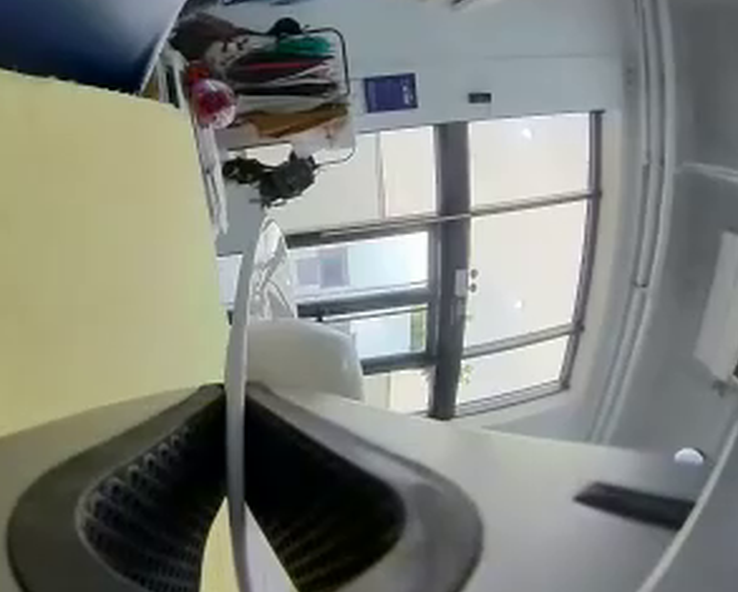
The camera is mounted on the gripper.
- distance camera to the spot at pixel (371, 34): 267 centimeters
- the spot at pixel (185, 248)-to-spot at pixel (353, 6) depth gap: 212 centimeters
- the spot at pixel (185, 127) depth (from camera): 44 centimeters
